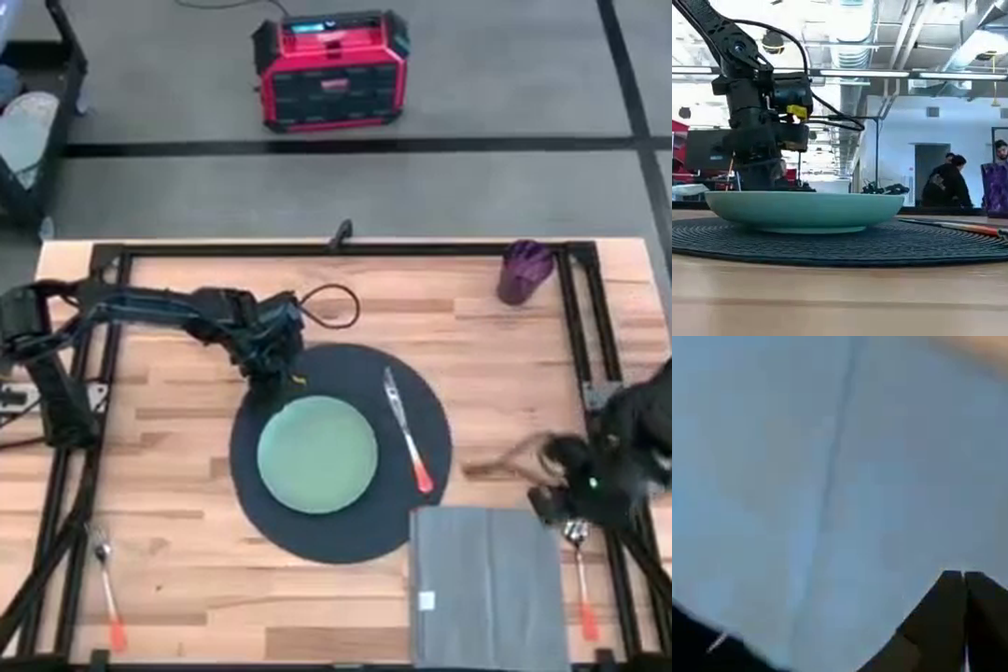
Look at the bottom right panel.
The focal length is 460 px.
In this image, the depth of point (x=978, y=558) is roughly 20 cm.
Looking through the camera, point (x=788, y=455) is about 23 cm away.
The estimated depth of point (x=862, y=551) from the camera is 24 cm.
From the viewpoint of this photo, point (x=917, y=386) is 18 cm away.
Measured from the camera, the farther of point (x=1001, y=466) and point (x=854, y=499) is point (x=854, y=499).
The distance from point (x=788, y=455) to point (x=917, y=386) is 8 cm.
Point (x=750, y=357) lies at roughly 22 cm from the camera.
